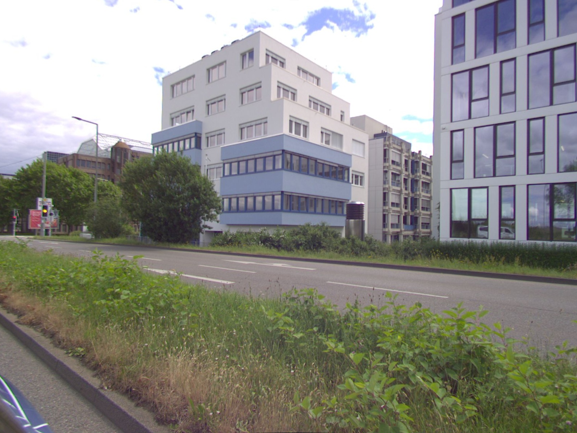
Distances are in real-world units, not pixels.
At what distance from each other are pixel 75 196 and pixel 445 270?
7163 cm

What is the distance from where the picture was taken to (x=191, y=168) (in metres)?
23.3

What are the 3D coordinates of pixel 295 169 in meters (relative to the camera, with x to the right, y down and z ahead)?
(0.77, -4.76, 37.77)

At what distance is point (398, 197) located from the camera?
6236cm

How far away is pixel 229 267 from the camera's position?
12.5 m

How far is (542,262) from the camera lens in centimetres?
1781

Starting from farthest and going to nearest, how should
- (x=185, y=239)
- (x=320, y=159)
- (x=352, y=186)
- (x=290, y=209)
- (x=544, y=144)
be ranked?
(x=352, y=186) > (x=320, y=159) > (x=290, y=209) > (x=185, y=239) > (x=544, y=144)

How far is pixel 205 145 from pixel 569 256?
35.3 m

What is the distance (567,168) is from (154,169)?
78.1 feet

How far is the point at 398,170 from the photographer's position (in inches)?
2484

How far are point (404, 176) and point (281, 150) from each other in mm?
42513

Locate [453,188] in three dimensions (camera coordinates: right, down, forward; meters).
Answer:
(10.14, -1.64, 21.83)

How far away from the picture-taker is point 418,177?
6921 centimetres

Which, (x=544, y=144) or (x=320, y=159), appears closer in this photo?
(x=544, y=144)

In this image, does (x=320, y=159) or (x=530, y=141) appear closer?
(x=530, y=141)

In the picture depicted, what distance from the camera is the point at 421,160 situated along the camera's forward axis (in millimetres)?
69152

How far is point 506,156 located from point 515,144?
0.78 metres

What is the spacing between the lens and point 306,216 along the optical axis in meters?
34.6

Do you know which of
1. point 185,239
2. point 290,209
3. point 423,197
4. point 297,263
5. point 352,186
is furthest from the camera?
point 423,197

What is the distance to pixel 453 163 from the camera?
72.5 ft

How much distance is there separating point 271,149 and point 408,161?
43019 mm

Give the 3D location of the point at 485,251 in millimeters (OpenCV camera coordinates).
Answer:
(10812, 1849, 19475)
